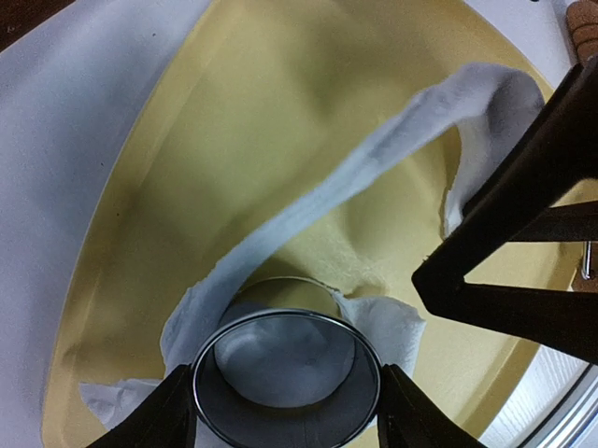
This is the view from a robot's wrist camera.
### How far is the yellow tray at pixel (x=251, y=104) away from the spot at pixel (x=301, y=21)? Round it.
About 4 cm, straight-line.

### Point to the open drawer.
I don't see the open drawer anywhere in the frame.

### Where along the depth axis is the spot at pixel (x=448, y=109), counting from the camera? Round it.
10 cm or so.

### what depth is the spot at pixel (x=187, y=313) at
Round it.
11 cm, roughly.

